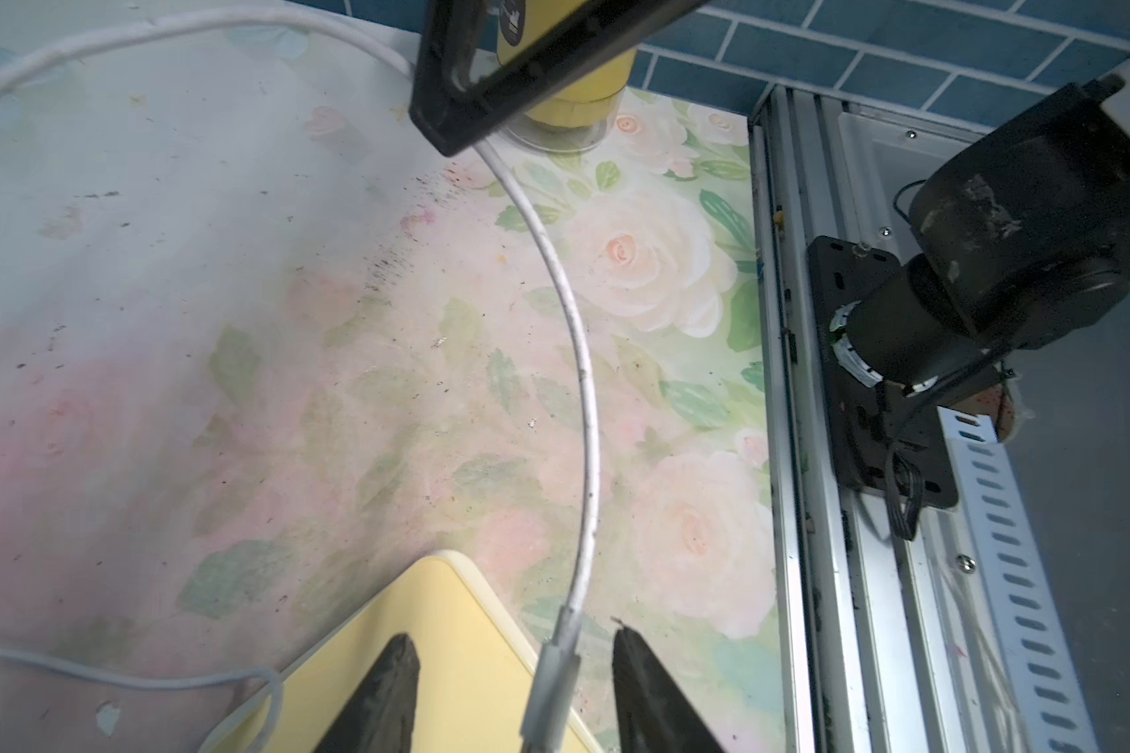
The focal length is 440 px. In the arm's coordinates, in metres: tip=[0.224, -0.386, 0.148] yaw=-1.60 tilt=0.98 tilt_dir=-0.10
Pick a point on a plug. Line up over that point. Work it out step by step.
Plug: at (552, 682)
Going straight down, the gripper lands at: (486, 641)
Gap right in the image ≈ 0.008 m
Gap up in the image ≈ -0.008 m
Image right, in the arm's axes = (cos(yaw), sin(yaw)) = (cos(-1.60), sin(-1.60)) = (-0.029, -1.000)
Image up, in the arm's axes = (-sin(yaw), cos(yaw)) = (1.000, -0.029)
Move = gap right × image right + gap up × image up = 0.008 × (-0.029, -1.000) + (-0.008) × (1.000, -0.029) = (-0.008, -0.008) m
Target = tip + move = (0.224, -0.386) + (-0.008, -0.008) = (0.216, -0.394) m
Length of the move = √((-0.008)² + (-0.008)²) = 0.011 m
Lined up before moving (within 0.02 m)? 0.011 < 0.02, so yes
